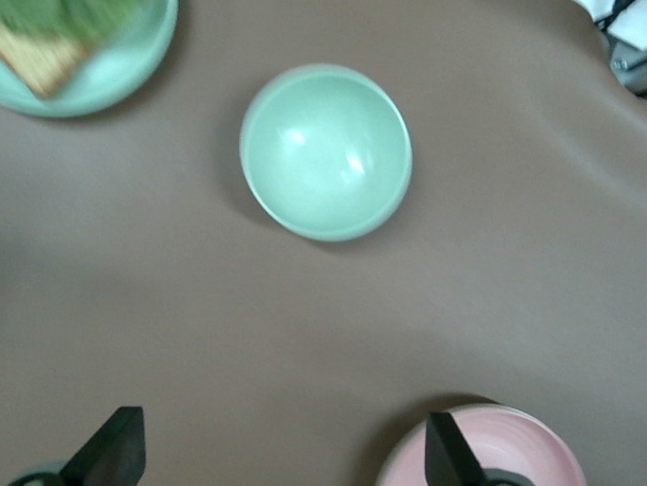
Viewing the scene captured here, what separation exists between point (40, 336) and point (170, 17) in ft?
0.951

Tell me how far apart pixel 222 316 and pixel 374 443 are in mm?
181

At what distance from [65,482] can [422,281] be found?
1.207ft

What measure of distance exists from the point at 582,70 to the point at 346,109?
0.806ft

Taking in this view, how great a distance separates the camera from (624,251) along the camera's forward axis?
0.473m

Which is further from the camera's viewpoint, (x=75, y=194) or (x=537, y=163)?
(x=537, y=163)

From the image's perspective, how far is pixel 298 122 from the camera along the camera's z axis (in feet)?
1.351

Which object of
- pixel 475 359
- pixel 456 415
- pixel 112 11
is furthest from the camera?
pixel 475 359

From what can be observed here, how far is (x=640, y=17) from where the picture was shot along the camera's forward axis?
1.552 feet

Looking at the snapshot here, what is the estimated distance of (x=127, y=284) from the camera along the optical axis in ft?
1.337

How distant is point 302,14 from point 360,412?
365mm

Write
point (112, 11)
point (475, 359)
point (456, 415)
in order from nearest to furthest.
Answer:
1. point (112, 11)
2. point (456, 415)
3. point (475, 359)

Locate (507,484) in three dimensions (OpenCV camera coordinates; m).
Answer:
(0.041, 0.054, 0.106)

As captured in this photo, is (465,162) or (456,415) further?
(465,162)

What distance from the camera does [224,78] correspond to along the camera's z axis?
1.389 feet

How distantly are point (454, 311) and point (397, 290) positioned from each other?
58 mm

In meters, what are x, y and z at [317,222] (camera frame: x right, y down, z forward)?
(-0.005, -0.017, 0.408)

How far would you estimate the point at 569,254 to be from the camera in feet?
1.525

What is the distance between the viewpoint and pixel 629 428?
1.537 ft

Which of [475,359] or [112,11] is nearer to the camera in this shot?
[112,11]

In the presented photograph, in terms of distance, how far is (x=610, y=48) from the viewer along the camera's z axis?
474 mm

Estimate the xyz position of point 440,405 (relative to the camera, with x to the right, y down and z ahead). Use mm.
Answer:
(109, 152, 443)

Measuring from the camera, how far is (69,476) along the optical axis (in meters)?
0.112
